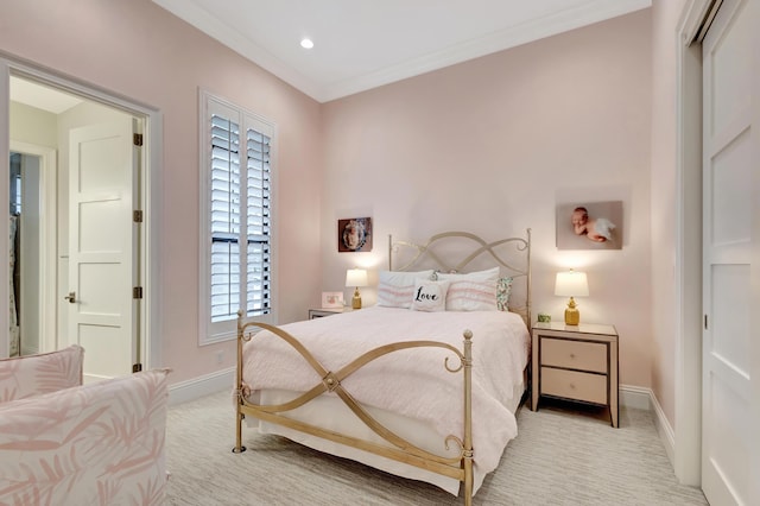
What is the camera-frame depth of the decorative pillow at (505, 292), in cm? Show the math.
Opposite edges: (505, 277), (501, 310)
Actual size parallel to the image plane ≈ 33.0 cm
Size in the image = √((505 − 501)² + (310 − 277)²) = 33 px
Focal length ≈ 370 px
Distance from the camera = focal length × actual size ÷ size in the image = 370 × 33.0 ÷ 33 = 370.0 cm
